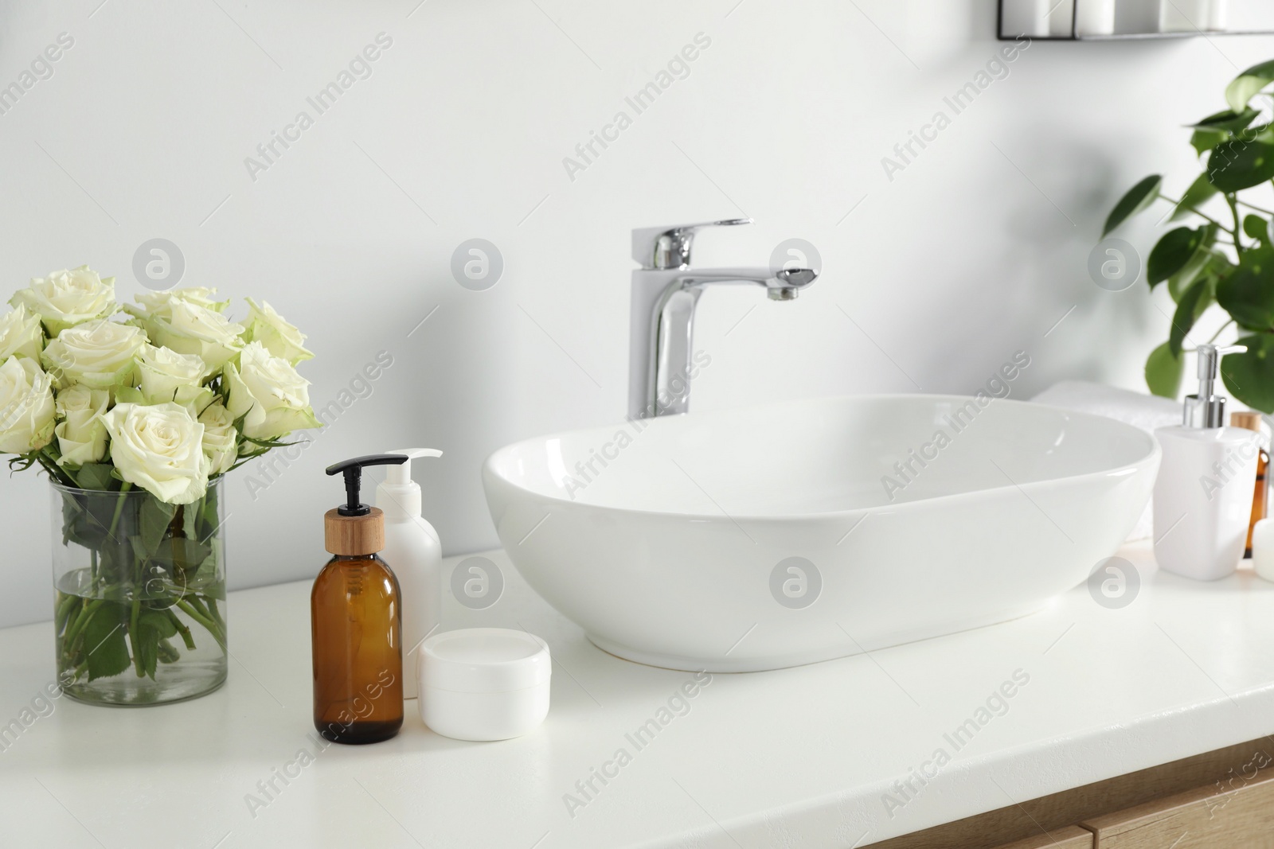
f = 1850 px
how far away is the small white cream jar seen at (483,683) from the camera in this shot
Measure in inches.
approx. 43.9 inches
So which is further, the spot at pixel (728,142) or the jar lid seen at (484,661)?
the spot at pixel (728,142)
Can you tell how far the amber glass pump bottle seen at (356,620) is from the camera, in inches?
approx. 44.1 inches
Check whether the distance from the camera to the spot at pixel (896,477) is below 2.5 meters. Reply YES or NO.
YES
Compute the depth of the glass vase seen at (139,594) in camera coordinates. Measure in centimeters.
approx. 115.7 centimeters
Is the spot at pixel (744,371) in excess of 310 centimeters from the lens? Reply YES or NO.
NO
